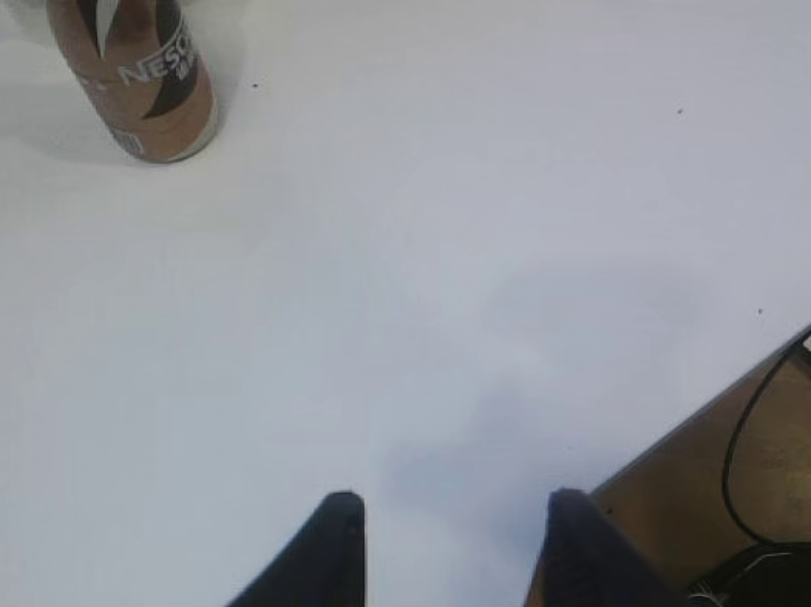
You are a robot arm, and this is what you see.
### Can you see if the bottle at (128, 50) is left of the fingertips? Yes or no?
yes

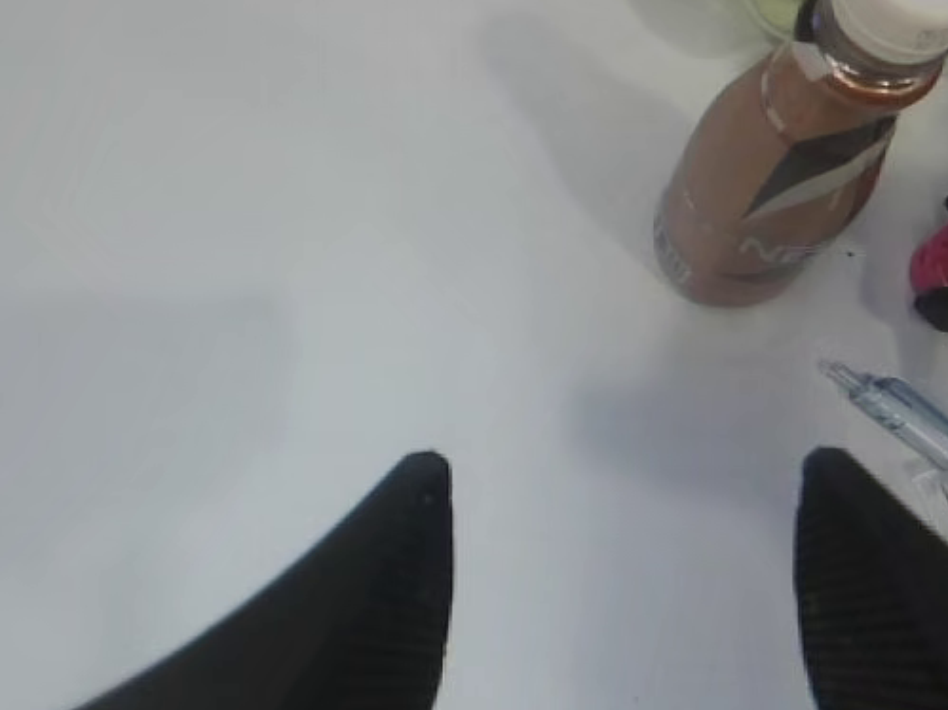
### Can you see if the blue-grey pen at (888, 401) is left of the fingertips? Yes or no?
no

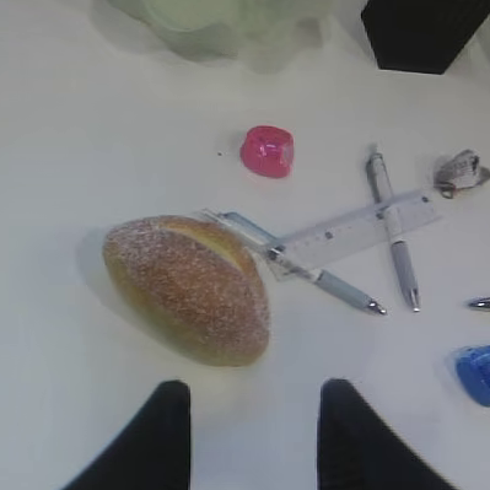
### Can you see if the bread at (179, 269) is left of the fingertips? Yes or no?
yes

